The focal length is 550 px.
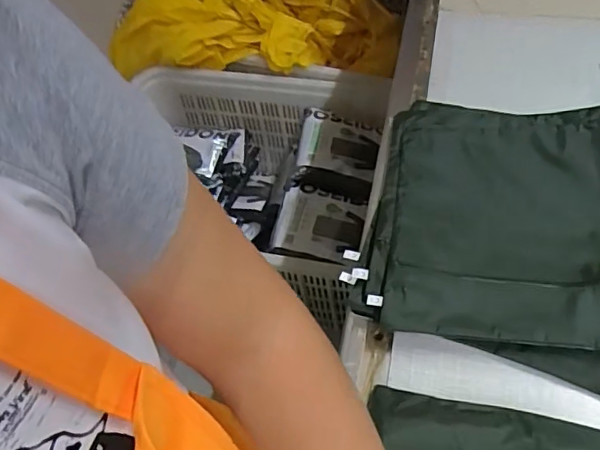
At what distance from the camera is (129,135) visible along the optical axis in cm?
23.1

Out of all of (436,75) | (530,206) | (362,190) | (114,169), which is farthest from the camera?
(362,190)

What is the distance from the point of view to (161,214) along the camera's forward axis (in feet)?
0.833

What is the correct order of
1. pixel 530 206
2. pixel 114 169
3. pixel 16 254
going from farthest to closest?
pixel 530 206 > pixel 114 169 > pixel 16 254

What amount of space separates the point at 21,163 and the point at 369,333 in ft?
1.335

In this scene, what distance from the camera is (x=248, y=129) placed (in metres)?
1.577

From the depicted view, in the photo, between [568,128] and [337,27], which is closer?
[568,128]

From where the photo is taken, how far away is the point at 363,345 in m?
0.536

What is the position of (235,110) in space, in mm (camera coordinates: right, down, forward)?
(-178, -317, 1526)

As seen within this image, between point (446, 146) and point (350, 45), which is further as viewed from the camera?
point (350, 45)

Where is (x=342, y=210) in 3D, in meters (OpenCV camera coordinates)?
(0.099, -0.034, 1.256)

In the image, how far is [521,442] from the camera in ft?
1.413

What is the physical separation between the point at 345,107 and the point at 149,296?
47.70 inches

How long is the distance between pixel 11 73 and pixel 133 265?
0.101m

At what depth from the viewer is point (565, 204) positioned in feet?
1.969

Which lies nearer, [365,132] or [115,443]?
[115,443]

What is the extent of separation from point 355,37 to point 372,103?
483 mm

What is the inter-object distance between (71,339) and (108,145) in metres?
0.077

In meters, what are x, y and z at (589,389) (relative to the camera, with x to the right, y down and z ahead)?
(0.260, 0.147, 0.479)

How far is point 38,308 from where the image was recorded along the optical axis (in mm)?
183

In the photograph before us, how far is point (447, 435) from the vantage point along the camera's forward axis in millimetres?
445

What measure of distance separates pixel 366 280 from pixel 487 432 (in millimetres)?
179

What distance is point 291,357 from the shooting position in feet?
1.079
